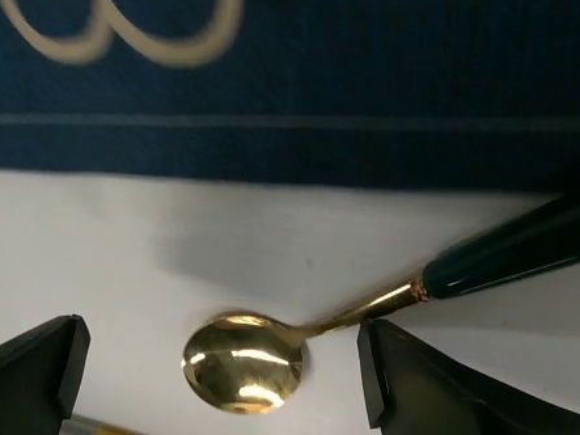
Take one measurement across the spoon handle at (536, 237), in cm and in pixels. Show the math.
Physical span ≈ 1.3 cm
Edges: (529, 212), (546, 270)
Span in pixels = √((546 - 529)² + (270 - 212)²) = 60 px
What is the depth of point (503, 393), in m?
0.090
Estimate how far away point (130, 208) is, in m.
0.161
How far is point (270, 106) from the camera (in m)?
0.116
